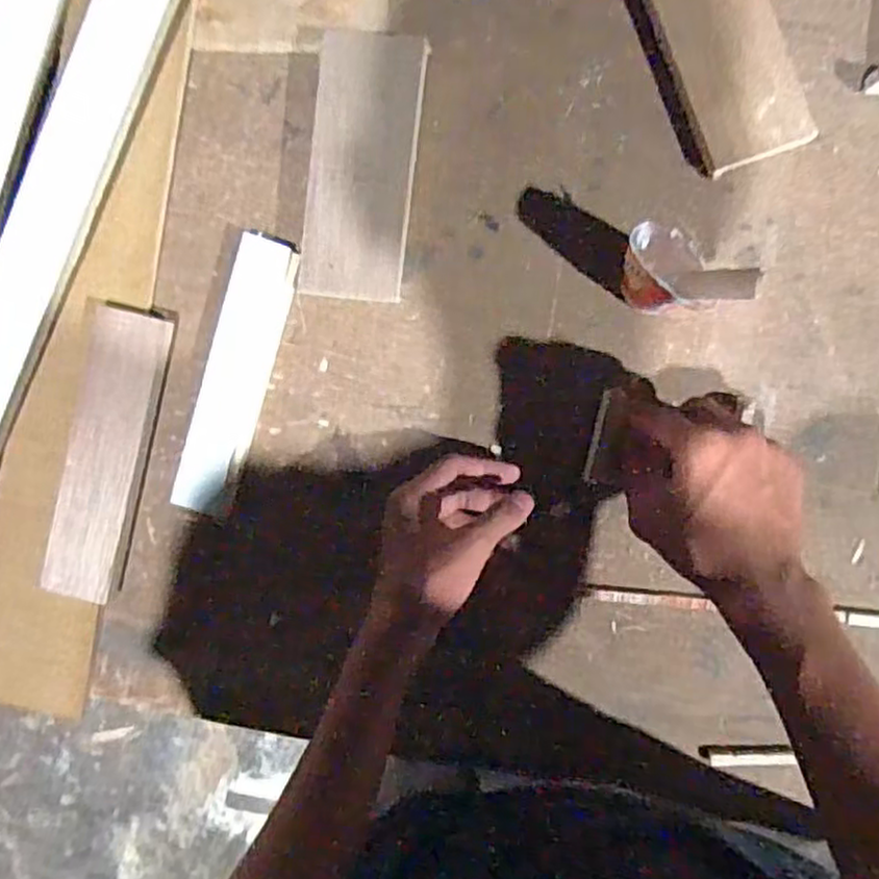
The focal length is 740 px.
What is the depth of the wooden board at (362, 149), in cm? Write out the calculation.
Edge pixels: (376, 32), (348, 300)
Real span ≈ 18.7 cm
Span in pixels = √((376 − 348)² + (300 − 32)²) = 269 px
Distance from the camera = focal length × real span ÷ span in pixels = 740 × 18.7 ÷ 269 = 51.4 cm
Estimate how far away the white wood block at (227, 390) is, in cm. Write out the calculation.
Edge pixels: (273, 237), (197, 513)
Real span ≈ 21.0 cm
Span in pixels = √((273 − 197)² + (513 − 237)²) = 286 px
Distance from the camera = focal length × real span ÷ span in pixels = 740 × 21.0 ÷ 286 = 54.3 cm
